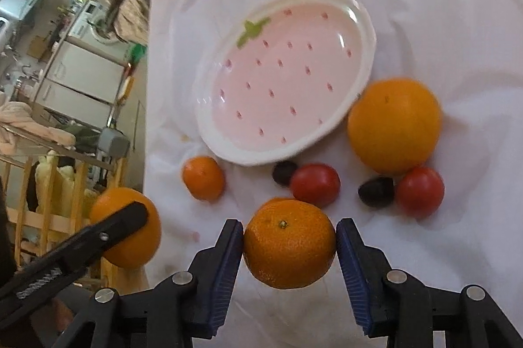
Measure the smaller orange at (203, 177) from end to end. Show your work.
Real span ≈ 4.5 cm
Edge pixels: (191, 158), (217, 199)
Span in pixels = √((217 − 191)² + (199 − 158)²) = 49 px
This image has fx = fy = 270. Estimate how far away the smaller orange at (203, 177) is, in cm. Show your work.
Distance from the camera = focal length × real span / span in pixels = 270 × 4.5 / 49 = 24.8 cm
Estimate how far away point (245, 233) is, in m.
0.12
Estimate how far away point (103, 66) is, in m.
2.09
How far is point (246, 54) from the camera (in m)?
0.30
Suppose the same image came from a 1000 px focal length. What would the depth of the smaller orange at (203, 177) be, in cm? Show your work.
Distance from the camera = focal length × real span / span in pixels = 1000 × 4.5 / 49 = 91.8 cm
